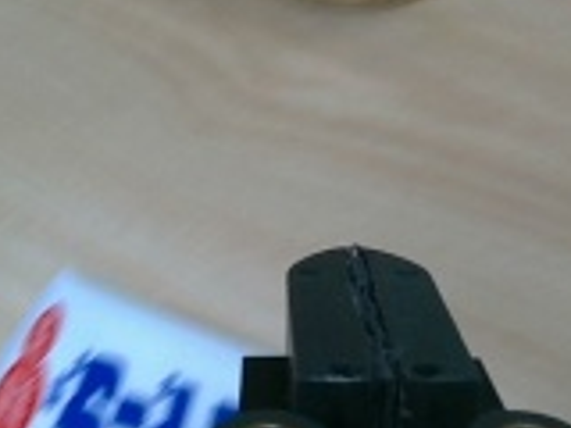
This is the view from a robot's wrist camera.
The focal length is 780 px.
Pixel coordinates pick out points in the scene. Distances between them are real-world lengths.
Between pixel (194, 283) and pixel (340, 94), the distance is 75 millimetres.
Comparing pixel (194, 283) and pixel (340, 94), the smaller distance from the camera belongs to pixel (194, 283).
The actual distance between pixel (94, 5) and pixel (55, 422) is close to 150 millimetres.
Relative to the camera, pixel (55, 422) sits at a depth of 170 millimetres.
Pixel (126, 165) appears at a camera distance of 219 millimetres.
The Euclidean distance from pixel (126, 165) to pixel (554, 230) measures 116 millimetres.
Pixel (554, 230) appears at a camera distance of 195 millimetres.
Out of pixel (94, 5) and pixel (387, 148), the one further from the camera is pixel (94, 5).
